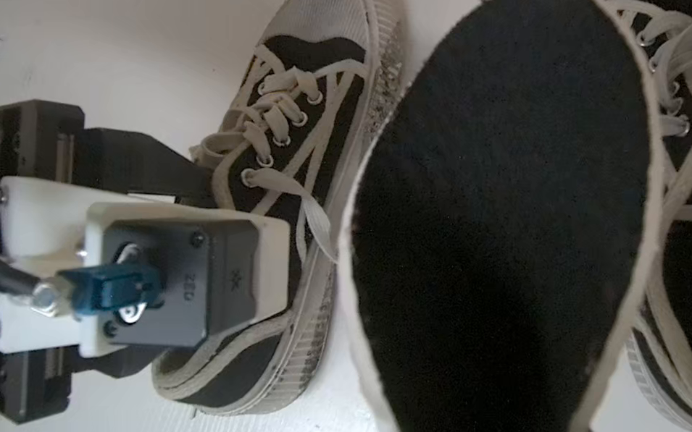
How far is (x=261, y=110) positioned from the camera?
29.4cm

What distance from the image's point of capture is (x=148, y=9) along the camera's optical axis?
1.400 feet

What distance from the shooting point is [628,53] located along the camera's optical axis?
0.274ft

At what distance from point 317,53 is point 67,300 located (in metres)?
0.193

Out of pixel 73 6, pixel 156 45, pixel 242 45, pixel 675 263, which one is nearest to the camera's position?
pixel 675 263

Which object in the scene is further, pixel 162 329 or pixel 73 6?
pixel 73 6

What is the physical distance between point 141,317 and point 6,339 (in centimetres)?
6.3

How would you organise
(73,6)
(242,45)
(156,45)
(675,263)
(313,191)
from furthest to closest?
1. (73,6)
2. (156,45)
3. (242,45)
4. (313,191)
5. (675,263)

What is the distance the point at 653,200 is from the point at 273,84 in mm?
256

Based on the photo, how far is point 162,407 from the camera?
0.358m

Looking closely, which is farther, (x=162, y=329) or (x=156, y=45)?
(x=156, y=45)

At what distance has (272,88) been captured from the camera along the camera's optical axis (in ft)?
0.987

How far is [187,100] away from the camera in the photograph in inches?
15.37

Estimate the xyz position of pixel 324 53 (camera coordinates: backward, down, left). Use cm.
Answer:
(-30.2, -9.2, 1.0)

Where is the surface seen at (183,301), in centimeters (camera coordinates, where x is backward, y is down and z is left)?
(-16.9, 2.4, 4.7)

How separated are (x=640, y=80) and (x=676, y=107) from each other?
11.3 centimetres

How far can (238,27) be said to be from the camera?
0.379 metres

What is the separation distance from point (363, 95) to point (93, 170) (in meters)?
0.132

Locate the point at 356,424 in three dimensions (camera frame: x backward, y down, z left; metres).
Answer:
(-0.290, 0.110, -0.009)

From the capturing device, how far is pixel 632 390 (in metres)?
0.219

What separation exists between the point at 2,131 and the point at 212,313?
117 mm

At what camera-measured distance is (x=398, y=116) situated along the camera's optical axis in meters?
0.101

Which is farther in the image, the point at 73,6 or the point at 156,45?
the point at 73,6
